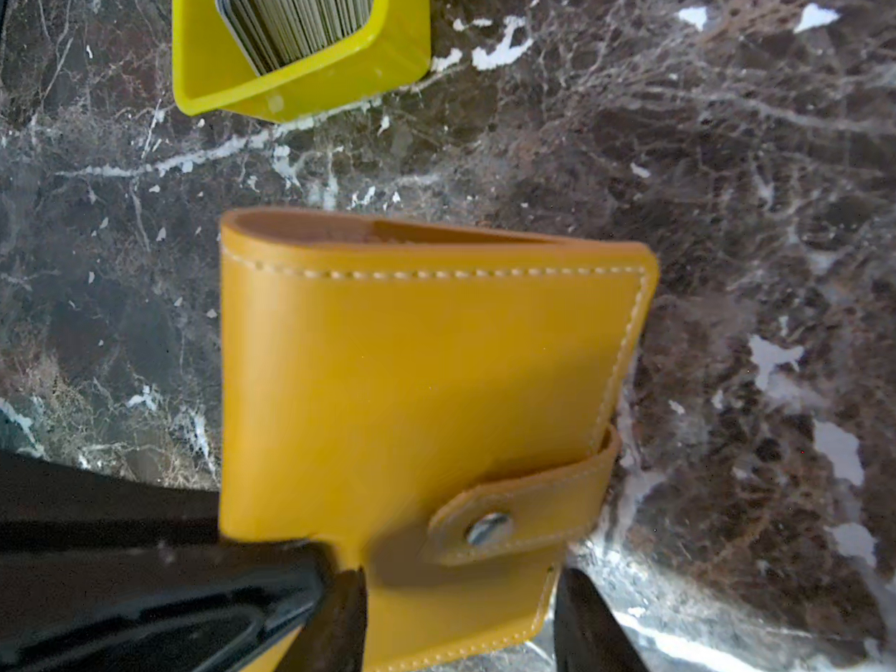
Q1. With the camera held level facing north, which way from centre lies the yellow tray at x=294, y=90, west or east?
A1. west

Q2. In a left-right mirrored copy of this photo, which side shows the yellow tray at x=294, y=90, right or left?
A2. right

